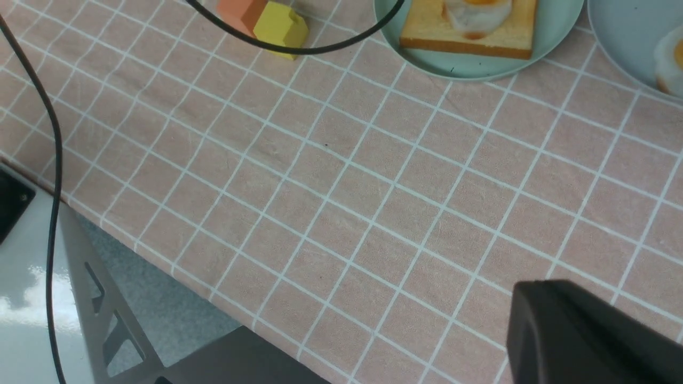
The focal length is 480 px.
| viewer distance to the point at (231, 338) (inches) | 25.3 |
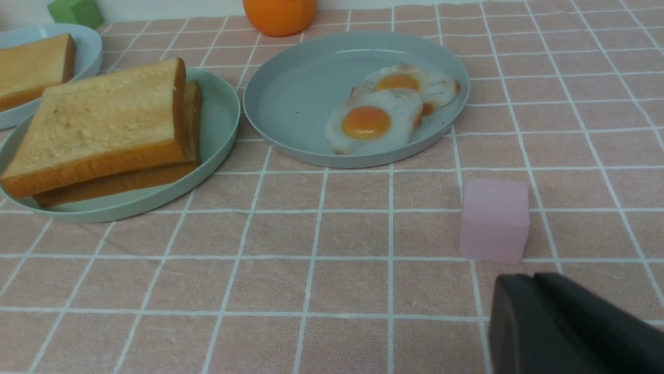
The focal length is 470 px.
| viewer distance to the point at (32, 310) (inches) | 11.2 |
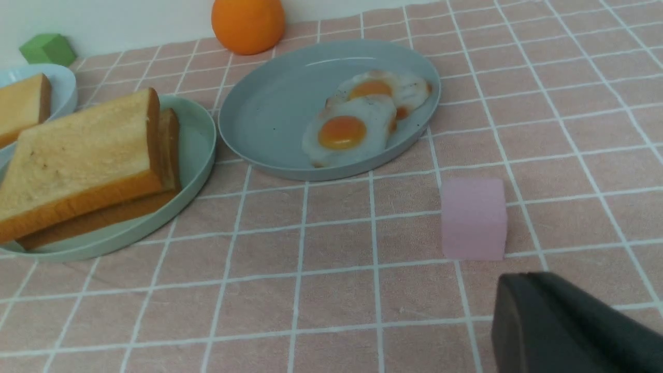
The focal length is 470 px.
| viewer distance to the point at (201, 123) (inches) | 16.3 |
